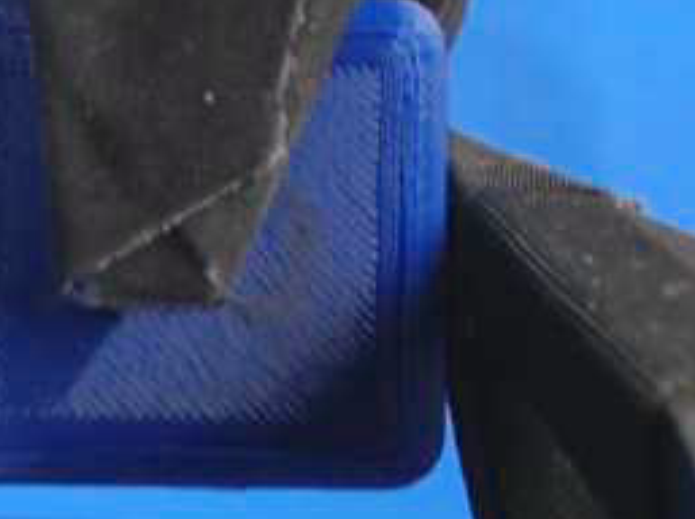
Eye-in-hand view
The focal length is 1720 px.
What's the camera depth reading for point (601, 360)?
10.4 cm
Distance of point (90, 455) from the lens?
14.7 cm
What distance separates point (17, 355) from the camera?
14.5 cm
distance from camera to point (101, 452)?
14.7 cm
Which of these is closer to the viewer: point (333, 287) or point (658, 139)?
Point (333, 287)
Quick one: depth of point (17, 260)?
14.5 cm
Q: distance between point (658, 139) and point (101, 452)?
44.7 cm
